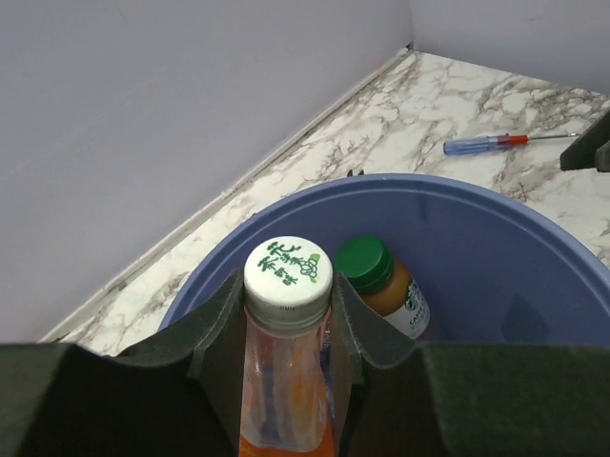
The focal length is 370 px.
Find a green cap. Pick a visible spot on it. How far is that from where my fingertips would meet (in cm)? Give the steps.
Where the fingertips would meet: pixel (291, 280), depth ≈ 14.9 cm
Green cap: pixel (363, 259), depth ≈ 26.0 cm
Forward = object depth - fingertip depth = 26.0 - 14.9 = 11.1 cm
Right of the fingertips ≈ 4.5 cm
Down from the fingertips ≈ -0.1 cm
Straight-line distance = √(forward² + right² + down²) = √(11.1² + 4.5² + (-0.1)²) = 12.0 cm
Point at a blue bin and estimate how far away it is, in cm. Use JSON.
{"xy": [502, 276], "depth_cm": 23.3}
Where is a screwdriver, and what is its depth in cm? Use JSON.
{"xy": [477, 145], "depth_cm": 58.2}
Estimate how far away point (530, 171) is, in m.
0.54
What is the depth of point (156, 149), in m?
0.61
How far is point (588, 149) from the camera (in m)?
0.26
